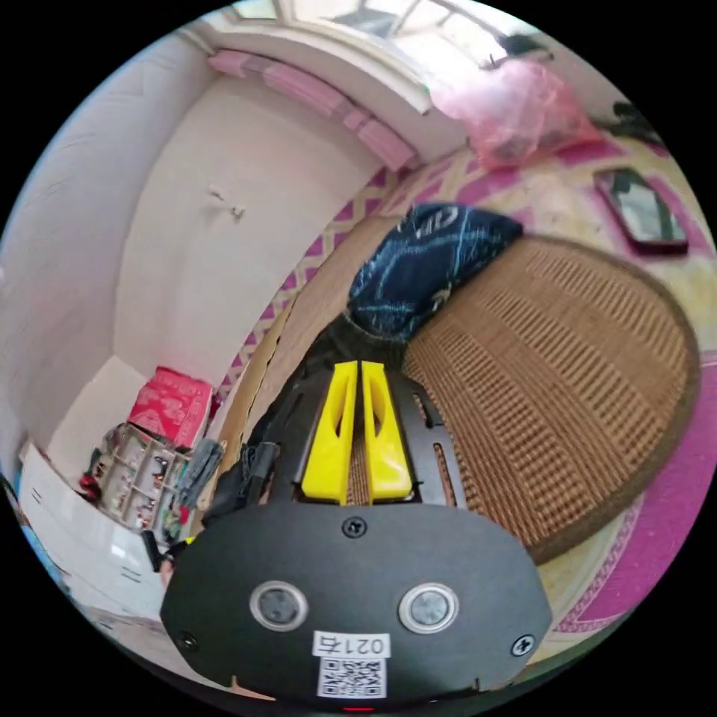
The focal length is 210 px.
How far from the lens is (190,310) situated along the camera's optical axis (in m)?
2.71

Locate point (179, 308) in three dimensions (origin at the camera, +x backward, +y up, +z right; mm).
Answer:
(-2639, 940, -2963)

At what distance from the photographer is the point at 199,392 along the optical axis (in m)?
3.53

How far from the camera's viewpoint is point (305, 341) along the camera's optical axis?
3.855 feet

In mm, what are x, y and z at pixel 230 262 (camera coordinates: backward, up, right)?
(-2402, 1422, -1797)

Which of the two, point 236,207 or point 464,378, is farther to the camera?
point 236,207

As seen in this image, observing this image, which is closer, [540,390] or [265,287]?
[540,390]

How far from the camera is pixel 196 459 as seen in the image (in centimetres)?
117.6

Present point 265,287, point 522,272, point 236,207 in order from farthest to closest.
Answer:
point 265,287
point 236,207
point 522,272

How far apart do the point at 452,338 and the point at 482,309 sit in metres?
0.09

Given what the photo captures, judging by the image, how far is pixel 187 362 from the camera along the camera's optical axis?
129.93 inches

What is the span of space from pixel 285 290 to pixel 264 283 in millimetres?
334

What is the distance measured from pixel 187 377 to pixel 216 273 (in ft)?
7.87

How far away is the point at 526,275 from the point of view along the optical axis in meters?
0.33

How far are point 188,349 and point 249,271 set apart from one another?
2001 millimetres

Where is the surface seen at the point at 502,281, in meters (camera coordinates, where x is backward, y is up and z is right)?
(-0.373, 0.181, 0.305)

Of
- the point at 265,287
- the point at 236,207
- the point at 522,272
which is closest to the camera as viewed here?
the point at 522,272

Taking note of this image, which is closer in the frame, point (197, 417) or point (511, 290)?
point (511, 290)

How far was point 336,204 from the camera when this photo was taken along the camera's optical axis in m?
2.14

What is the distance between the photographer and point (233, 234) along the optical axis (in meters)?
2.17

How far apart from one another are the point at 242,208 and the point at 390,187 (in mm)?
1856

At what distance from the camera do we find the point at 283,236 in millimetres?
2318

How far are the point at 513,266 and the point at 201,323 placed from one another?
392.0cm
